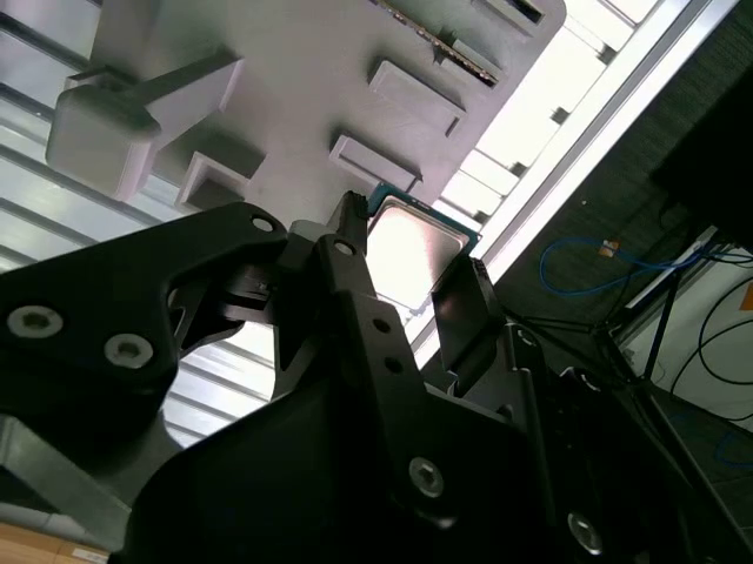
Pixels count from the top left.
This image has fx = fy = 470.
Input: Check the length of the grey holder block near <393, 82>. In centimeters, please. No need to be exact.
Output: 6
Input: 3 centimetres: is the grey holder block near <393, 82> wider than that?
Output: No.
